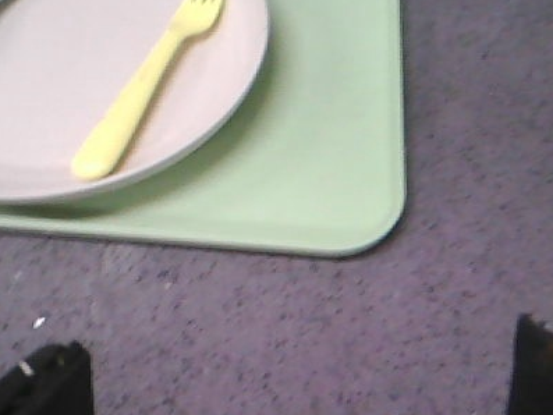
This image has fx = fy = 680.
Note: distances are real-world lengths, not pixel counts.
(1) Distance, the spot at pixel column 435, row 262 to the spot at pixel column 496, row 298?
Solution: 3.1 centimetres
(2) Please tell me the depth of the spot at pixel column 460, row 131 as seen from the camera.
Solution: 35.5 centimetres
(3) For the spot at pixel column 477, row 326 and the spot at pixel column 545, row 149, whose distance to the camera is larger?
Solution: The spot at pixel column 545, row 149
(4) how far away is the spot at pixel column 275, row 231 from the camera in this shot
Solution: 31.9 centimetres
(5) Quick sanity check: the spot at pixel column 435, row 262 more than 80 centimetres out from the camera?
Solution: No
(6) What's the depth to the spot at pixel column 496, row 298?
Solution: 30.4 centimetres
